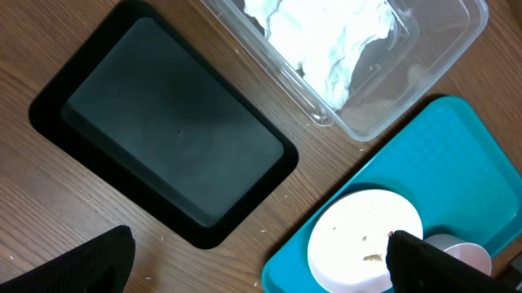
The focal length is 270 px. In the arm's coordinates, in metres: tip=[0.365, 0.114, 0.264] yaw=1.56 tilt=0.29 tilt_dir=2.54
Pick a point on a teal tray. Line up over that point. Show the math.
Teal tray: at (443, 165)
Going straight down, the gripper lands at: (229, 129)
Offset right in the image ~ 0.335 m
Offset up in the image ~ -0.061 m
Image right, in the arm's axes = (cos(yaw), sin(yaw)) = (cos(1.56), sin(1.56)) = (0.011, 1.000)
Image up, in the arm's axes = (-sin(yaw), cos(yaw)) = (-1.000, 0.011)
Move = offset right * image right + offset up * image up = 0.335 * (0.011, 1.000) + (-0.061) * (-1.000, 0.011) = (0.065, 0.334) m
Goal = tip + move = (0.365, 0.114) + (0.065, 0.334) = (0.430, 0.448) m
Distance to move = sqrt(0.065**2 + 0.334**2) = 0.340 m
Lined up before moving (within 0.02 m)? 0.340 >= 0.02, so no
